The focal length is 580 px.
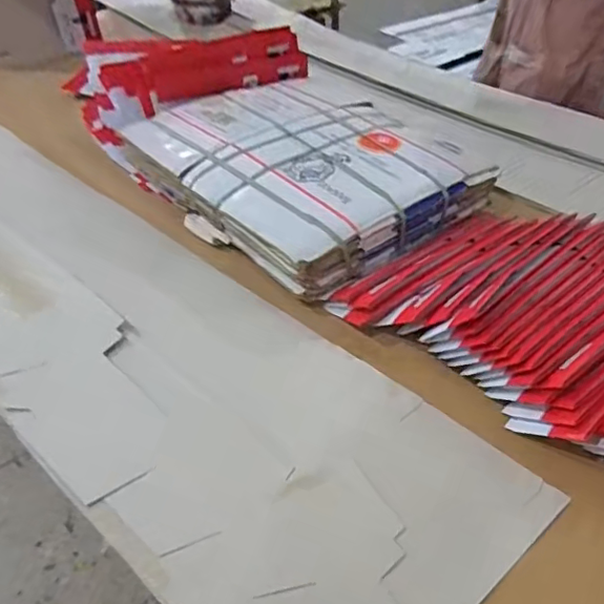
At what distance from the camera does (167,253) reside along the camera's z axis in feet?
3.11

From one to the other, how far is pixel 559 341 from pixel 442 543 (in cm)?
28.6

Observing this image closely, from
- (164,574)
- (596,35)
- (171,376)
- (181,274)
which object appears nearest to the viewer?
(164,574)

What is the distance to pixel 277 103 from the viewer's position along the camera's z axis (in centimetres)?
122.4

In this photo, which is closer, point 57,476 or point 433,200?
point 57,476

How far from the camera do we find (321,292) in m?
0.89

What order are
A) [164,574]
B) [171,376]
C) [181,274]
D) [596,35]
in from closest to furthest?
[164,574]
[171,376]
[181,274]
[596,35]

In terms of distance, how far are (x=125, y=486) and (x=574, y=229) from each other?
71.2 cm

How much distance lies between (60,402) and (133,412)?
0.09m

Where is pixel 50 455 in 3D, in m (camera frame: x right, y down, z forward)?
(-0.288, 0.183, 0.688)

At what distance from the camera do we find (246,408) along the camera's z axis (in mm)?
710

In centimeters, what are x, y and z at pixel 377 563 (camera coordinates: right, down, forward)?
(7.4, 25.8, 53.2)

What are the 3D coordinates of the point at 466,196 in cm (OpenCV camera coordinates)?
(29.5, -17.4, 106.4)

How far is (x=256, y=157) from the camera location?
1050mm

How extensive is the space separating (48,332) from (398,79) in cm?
126.1

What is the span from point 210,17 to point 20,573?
1649mm

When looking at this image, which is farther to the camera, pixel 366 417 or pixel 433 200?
pixel 433 200

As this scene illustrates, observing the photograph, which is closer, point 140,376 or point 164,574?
point 164,574

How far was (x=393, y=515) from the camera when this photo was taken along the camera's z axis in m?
0.57

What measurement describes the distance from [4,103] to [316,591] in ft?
6.02

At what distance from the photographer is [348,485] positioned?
0.61 metres

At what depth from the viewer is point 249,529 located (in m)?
0.57

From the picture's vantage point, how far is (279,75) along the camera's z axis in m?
1.35
